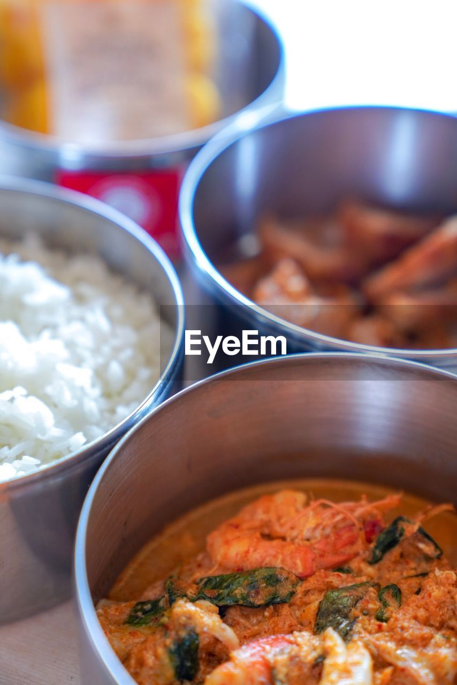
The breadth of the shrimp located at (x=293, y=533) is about 2.6 cm.
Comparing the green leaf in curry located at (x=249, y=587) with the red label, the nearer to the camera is the green leaf in curry.
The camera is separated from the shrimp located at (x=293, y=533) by 35.7 cm.
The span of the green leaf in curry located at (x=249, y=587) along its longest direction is 2.8 cm.
